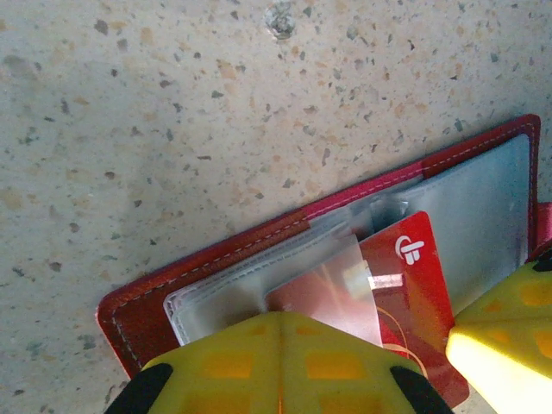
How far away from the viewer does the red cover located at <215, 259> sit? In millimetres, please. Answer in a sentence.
In this image, the depth of the red cover located at <215, 259> is roughly 87 millimetres.
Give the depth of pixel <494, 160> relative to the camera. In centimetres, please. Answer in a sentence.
Measured from the camera, pixel <494, 160> is 11.4 centimetres away.
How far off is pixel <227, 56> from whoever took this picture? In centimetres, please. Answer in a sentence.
In camera coordinates, pixel <227, 56> has a depth of 7.8 centimetres.
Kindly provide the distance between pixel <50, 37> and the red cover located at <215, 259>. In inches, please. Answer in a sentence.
The distance from pixel <50, 37> to the red cover located at <215, 259> is 2.3 inches.
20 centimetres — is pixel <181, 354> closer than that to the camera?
Yes.
